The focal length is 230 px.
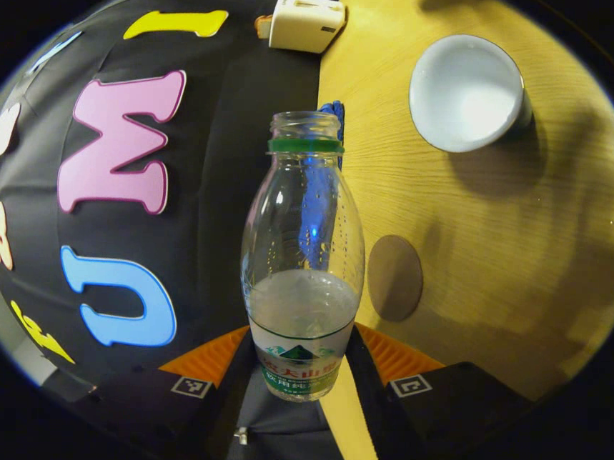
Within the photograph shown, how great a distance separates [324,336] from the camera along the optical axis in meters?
0.100

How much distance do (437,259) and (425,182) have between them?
2.66 inches

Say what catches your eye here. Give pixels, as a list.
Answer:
- teacup (465, 92)
- counter (487, 247)
- round brown coaster (394, 277)
- water bottle (301, 247)

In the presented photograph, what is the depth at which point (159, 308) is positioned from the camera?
45.0 cm

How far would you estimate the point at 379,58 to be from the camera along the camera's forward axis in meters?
0.221

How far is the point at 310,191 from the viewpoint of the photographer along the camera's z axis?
0.296ft

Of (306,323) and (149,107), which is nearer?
(306,323)

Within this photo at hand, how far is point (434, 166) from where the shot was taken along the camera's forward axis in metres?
0.149

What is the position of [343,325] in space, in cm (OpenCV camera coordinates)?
(1.8, 5.3, 10.4)

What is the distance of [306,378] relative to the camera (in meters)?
0.114

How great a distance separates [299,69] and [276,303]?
62.9 cm

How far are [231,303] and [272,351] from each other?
488 mm

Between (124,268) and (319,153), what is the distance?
1.781ft

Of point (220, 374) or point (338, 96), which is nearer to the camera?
point (220, 374)

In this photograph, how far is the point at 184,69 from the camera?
35.1 cm

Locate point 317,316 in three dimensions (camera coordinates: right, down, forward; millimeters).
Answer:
(5, 43, 97)

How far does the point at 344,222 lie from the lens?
0.314 ft
